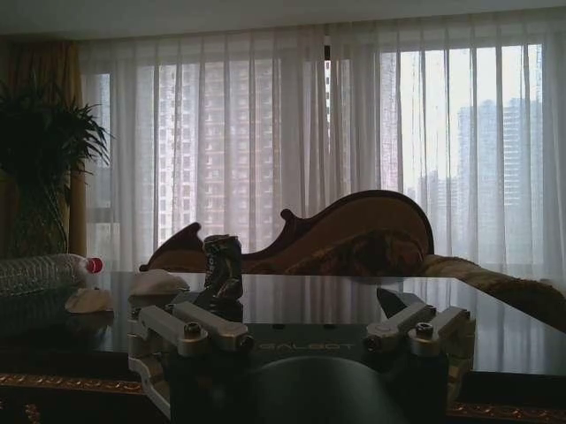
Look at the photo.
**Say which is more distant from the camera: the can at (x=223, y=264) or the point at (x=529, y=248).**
The point at (x=529, y=248)

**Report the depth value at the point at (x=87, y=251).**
Around 2.70 metres

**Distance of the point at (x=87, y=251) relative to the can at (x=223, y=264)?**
Around 2.62 metres

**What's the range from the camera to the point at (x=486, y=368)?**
Around 0.29 metres

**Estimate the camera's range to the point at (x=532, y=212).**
Around 2.38 metres

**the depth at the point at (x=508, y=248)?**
Around 2.38 metres

